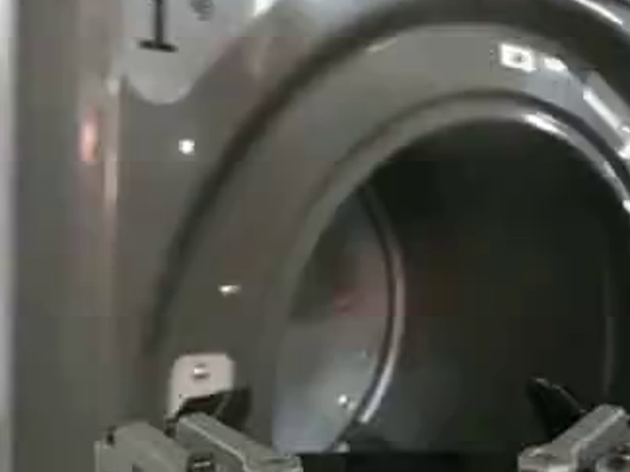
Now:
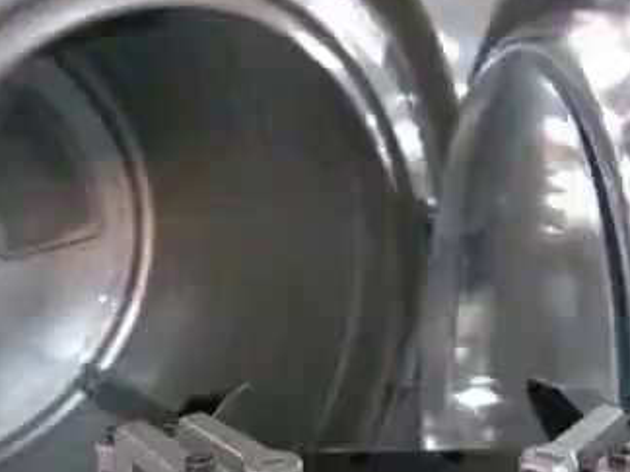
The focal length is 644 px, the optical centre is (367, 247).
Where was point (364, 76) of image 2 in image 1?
[619, 160]
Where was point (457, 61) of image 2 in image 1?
out of view
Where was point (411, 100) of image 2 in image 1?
out of view
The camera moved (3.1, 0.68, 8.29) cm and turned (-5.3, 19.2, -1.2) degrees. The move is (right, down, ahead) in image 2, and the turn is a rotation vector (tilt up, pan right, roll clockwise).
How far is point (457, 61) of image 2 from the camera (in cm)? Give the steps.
Same point in image 1: out of view, so can't triangulate
Estimated depth: about 53.9 cm
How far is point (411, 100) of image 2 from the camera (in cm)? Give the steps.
Same point in image 1: out of view, so can't triangulate
Estimated depth: about 53.9 cm
